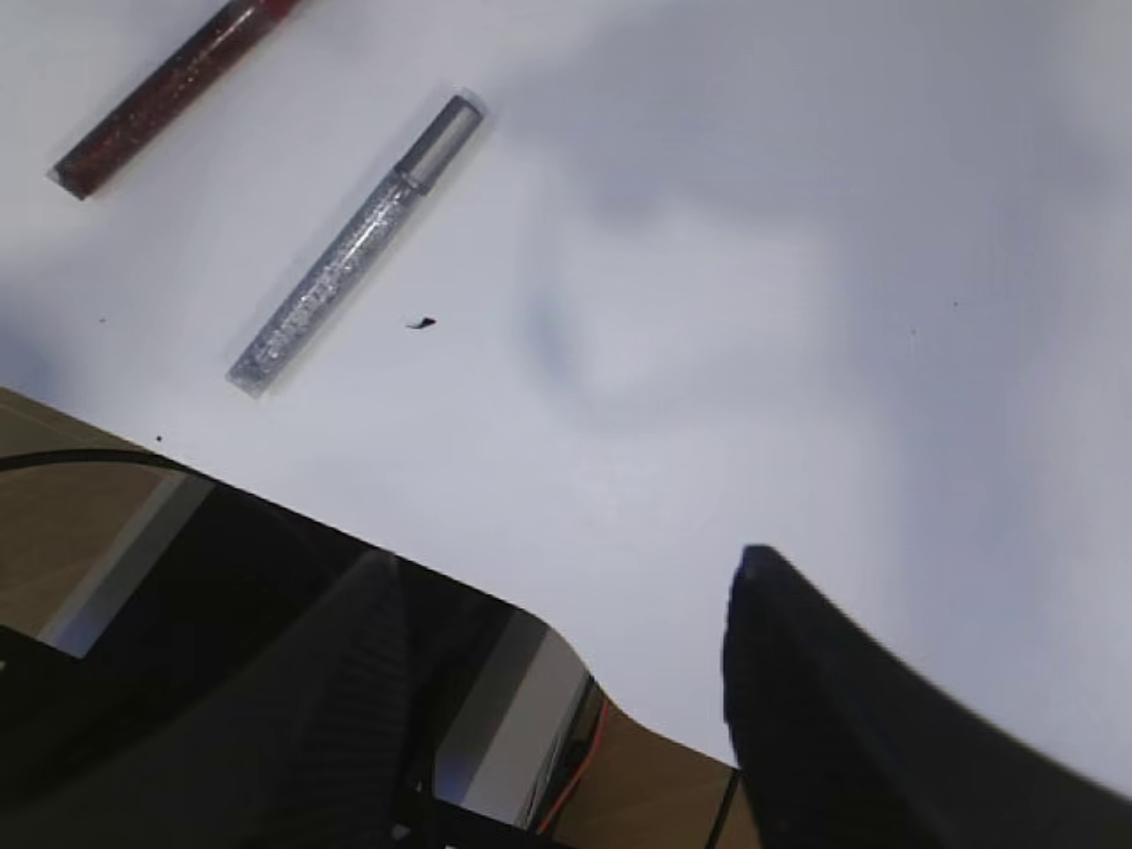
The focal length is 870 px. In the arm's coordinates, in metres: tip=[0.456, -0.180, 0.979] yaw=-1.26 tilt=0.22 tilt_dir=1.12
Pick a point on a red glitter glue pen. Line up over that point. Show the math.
Red glitter glue pen: pixel (221, 43)
Spot straight below the gripper: (637, 319)
Error right in the image ≈ -0.140 m
Error up in the image ≈ 0.089 m
Image right, in the arm's axes = (cos(yaw), sin(yaw)) = (cos(-1.26), sin(-1.26)) = (0.306, -0.952)
Image up, in the arm's axes = (-sin(yaw), cos(yaw)) = (0.952, 0.306)
Move = error right × image right + error up × image up = -0.140 × (0.306, -0.952) + 0.089 × (0.952, 0.306) = (0.042, 0.161) m
New position = tip + move = (0.456, -0.180) + (0.042, 0.161) = (0.498, -0.019) m
Length of the move = √(0.042² + 0.161²) = 0.166 m
Lined up to begin with (within 0.02 m)? 0.166 ≥ 0.02, so no
